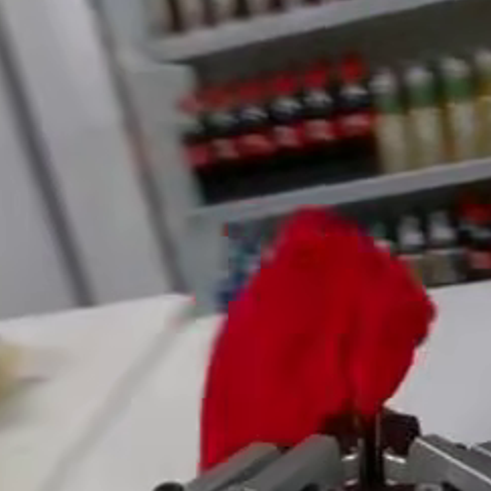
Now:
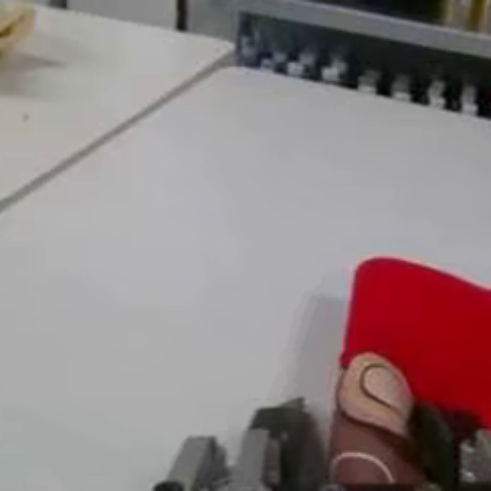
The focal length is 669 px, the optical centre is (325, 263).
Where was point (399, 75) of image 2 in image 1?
[374, 223]
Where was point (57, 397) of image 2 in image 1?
out of view
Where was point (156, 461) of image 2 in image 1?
out of view
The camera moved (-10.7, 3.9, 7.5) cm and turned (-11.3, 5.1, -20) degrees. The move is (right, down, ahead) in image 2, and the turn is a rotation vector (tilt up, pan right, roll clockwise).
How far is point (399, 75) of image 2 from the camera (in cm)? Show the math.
In image 1: (374, 223)
Lens distortion: small
Corrected for the turn = (374, 223) rotated by (11.3, -5.1, 20) degrees = (350, 100)
Shift in x = 350 - 399 = -49 px
Pixels from centre = 350 - 325 = 25 px
Depth = (focal length * move right - pixels from centre * move ahead) / shift = (669 * (-10.7) - 25 * 7.5) / (-49) = (-7158.3 - 187.5) / (-49) = -7345.8 / (-49) = 149.9 cm
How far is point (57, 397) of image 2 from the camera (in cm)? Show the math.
In image 1: out of view, so can't triangulate
Depth ≈ 23.1 cm
